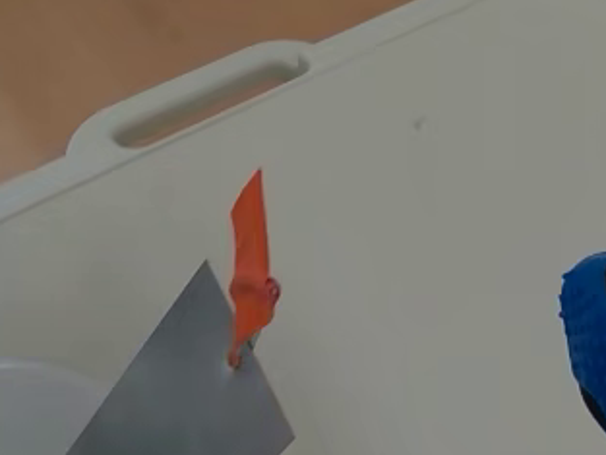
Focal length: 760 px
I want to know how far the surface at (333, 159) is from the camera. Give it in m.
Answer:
0.335 metres
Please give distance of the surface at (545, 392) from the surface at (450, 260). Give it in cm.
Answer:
6.5 centimetres
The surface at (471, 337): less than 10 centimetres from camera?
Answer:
No
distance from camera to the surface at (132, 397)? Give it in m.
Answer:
0.163 metres
